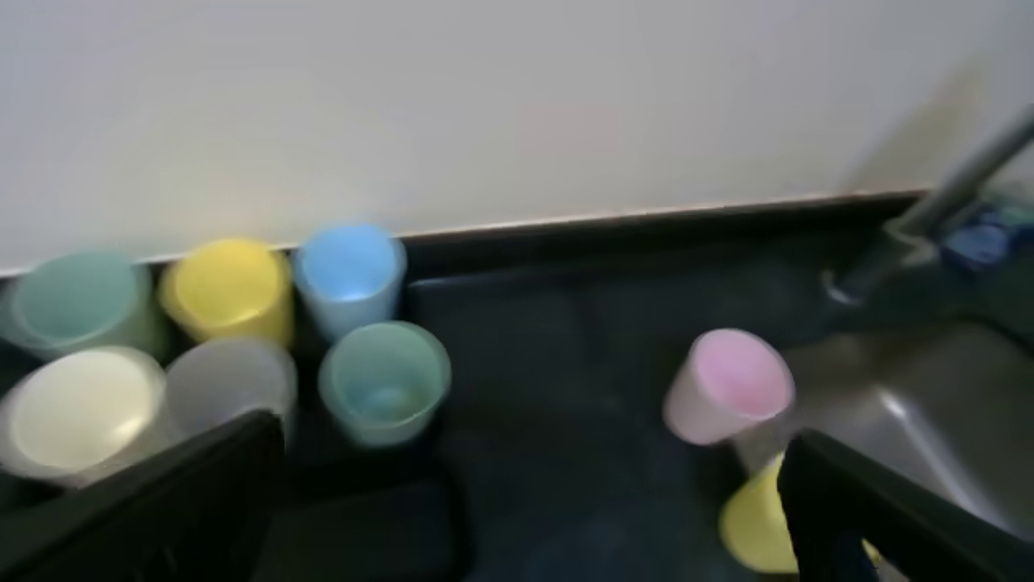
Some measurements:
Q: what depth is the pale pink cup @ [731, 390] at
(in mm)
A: 423 millimetres
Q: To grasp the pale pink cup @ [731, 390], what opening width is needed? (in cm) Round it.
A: 10 centimetres
